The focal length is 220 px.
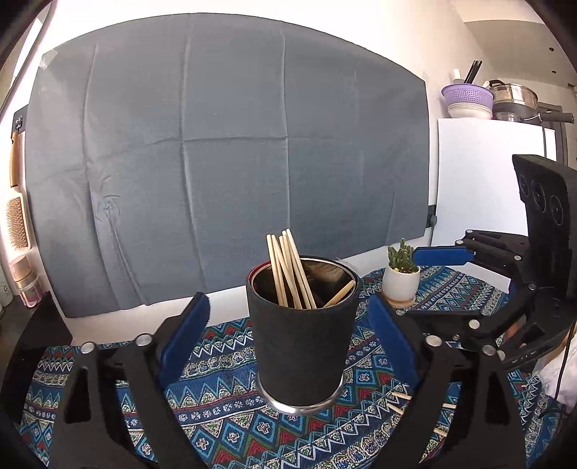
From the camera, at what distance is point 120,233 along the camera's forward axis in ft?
1.07

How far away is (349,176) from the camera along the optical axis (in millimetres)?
517

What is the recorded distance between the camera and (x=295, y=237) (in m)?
0.49

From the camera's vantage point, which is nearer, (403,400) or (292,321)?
(292,321)

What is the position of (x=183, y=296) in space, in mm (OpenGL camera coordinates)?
(-218, -130, -418)

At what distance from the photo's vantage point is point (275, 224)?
464mm

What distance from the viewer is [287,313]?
0.16 metres

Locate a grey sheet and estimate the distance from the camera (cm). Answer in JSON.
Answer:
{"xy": [224, 162], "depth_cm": 38.2}

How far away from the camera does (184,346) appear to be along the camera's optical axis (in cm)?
8.0

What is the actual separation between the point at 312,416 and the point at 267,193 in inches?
15.27

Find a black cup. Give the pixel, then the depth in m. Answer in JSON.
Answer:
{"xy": [301, 346], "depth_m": 0.167}

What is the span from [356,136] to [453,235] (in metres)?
0.58

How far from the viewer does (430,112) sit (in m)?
0.62

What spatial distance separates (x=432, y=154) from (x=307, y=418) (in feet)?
2.91

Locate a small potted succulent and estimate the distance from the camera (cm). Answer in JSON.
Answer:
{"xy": [401, 281], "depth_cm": 37.4}

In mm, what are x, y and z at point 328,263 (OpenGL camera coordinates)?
(44, -32, -237)

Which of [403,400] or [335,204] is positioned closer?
[403,400]

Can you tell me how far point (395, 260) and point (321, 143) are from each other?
294mm

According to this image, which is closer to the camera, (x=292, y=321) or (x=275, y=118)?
(x=292, y=321)

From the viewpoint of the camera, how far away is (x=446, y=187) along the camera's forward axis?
69.0 centimetres

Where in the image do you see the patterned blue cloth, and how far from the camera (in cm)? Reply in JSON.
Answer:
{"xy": [224, 415], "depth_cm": 19.0}
